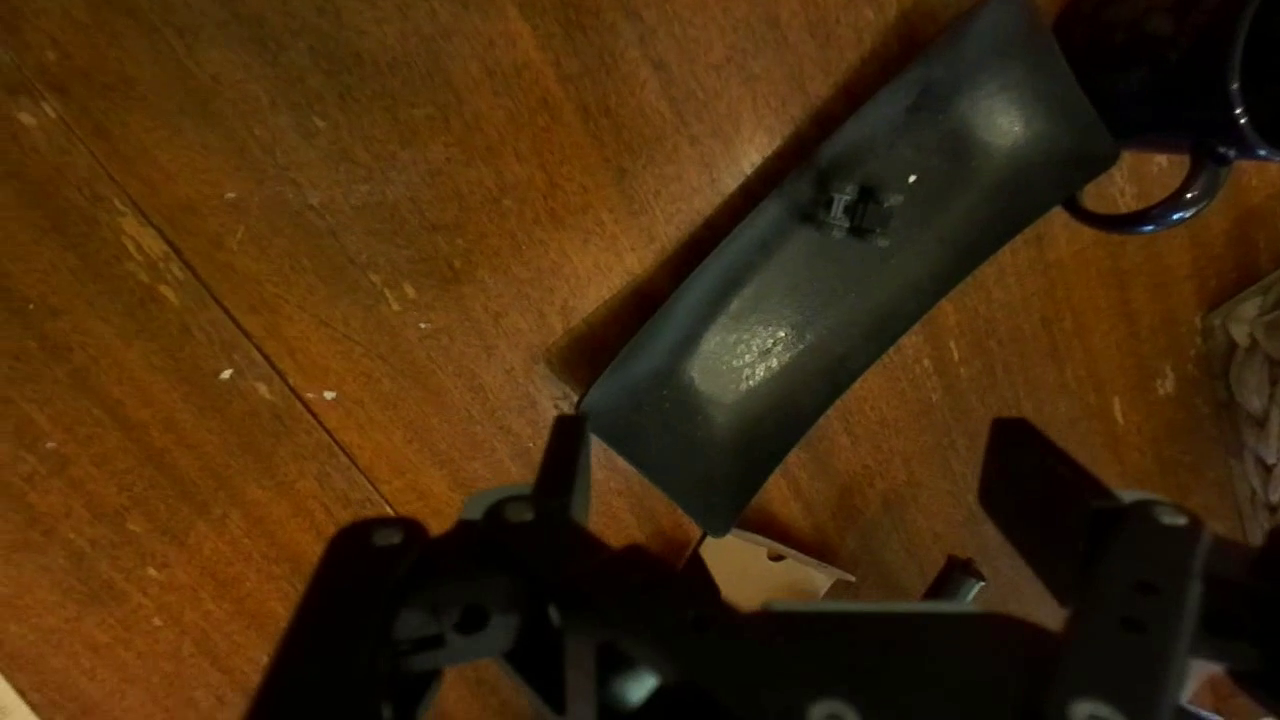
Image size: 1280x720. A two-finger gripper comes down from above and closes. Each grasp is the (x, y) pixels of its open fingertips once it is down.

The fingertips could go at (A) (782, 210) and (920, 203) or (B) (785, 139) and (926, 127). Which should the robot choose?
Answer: A

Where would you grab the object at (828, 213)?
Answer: [[794, 192], [906, 237]]

